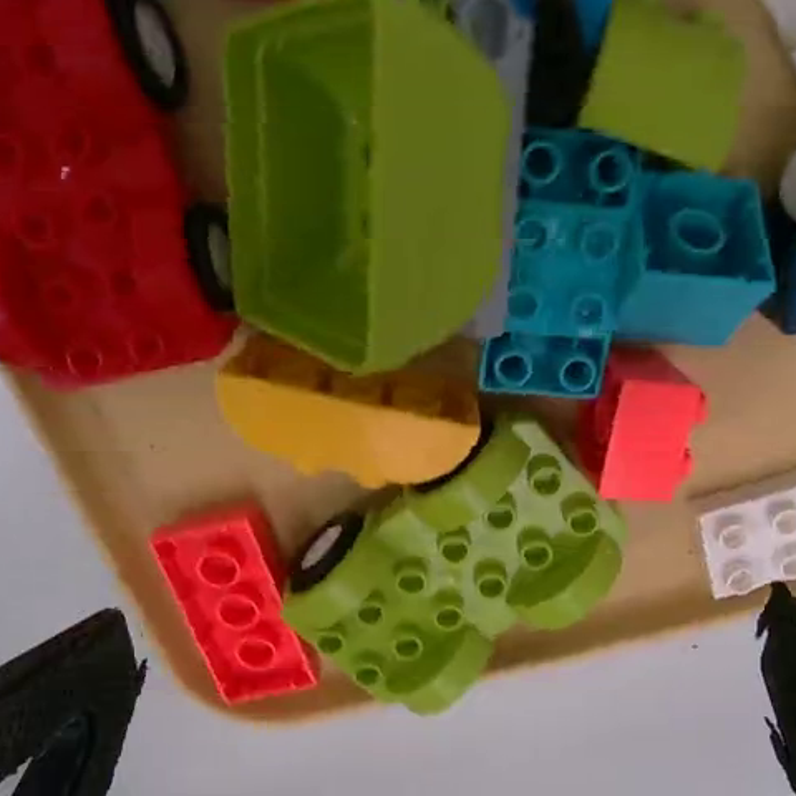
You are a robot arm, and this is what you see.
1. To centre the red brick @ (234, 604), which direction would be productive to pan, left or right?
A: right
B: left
B
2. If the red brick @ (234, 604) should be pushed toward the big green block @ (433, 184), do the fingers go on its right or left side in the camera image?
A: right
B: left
B
